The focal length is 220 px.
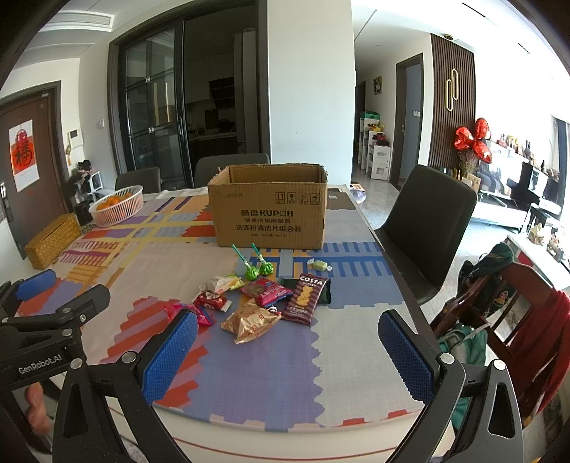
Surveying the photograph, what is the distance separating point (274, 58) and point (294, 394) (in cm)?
169.4

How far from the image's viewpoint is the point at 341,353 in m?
0.26

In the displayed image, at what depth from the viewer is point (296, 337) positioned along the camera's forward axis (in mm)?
290

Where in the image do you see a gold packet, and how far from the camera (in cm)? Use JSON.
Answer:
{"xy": [249, 321], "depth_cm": 26.6}

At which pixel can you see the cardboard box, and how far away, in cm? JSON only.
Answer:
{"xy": [269, 210], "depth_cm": 41.7}

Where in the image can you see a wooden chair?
(529, 289)

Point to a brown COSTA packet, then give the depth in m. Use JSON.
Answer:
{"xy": [305, 298], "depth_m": 0.329}

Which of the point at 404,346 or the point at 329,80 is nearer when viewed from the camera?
the point at 404,346

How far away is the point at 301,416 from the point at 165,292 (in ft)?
1.03

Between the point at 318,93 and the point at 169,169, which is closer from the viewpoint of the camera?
the point at 318,93

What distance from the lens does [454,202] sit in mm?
579

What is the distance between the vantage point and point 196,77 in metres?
2.68

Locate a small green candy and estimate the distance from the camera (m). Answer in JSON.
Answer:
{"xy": [319, 264], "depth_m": 0.411}

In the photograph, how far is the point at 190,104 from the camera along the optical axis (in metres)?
3.04

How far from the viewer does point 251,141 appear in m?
1.63

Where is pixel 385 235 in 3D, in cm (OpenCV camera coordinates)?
(44.5, -4.3, 93.8)

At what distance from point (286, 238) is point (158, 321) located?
0.29 meters

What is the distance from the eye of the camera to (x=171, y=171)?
1.73 m

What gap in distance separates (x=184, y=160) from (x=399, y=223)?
67.03 inches

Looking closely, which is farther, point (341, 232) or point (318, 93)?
point (318, 93)

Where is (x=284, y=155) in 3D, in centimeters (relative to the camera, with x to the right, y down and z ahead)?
(-2.7, -65.2, 149.6)

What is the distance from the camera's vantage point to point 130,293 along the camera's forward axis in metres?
0.35
